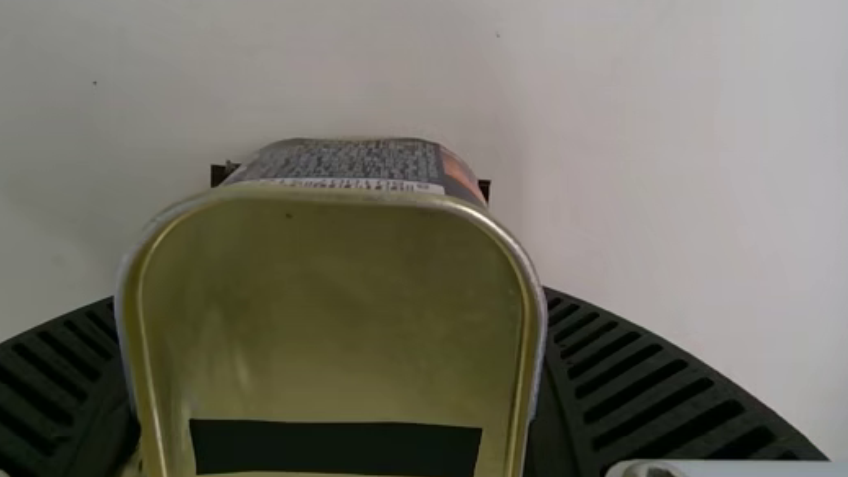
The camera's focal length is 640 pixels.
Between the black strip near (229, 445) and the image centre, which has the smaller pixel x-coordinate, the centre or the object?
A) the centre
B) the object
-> B
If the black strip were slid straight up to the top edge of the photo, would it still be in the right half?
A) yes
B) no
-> B
